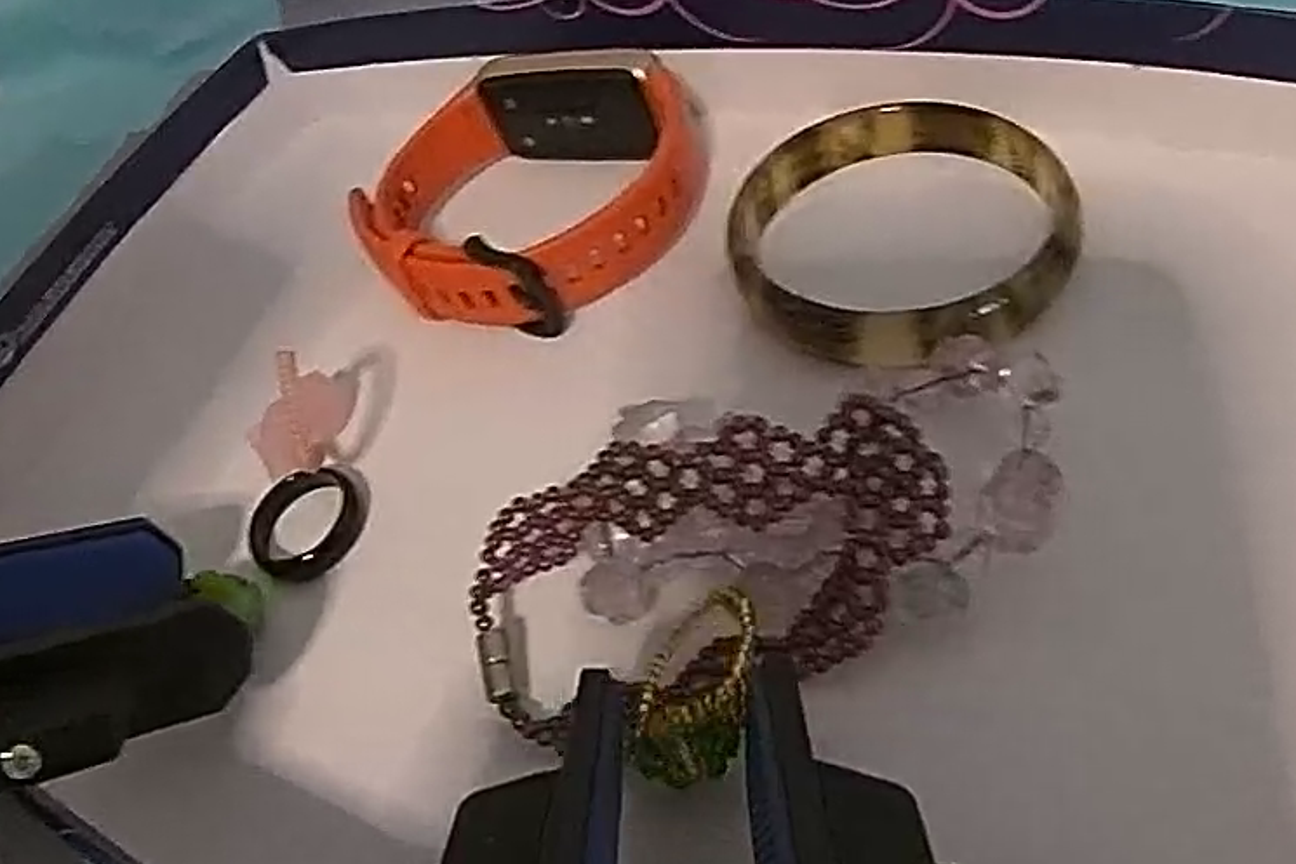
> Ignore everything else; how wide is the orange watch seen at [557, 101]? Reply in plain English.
The physical width of the orange watch seen at [557, 101] comes out to 6.6 cm.
